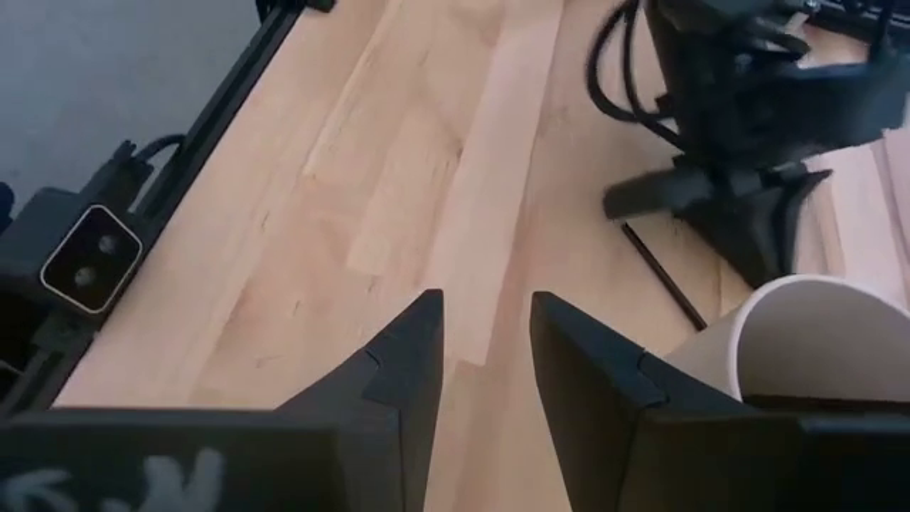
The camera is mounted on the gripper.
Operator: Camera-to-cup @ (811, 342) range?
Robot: 17 centimeters.
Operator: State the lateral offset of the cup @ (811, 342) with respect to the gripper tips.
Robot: 12 centimeters right.
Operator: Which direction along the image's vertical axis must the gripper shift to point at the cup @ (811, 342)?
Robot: Down.
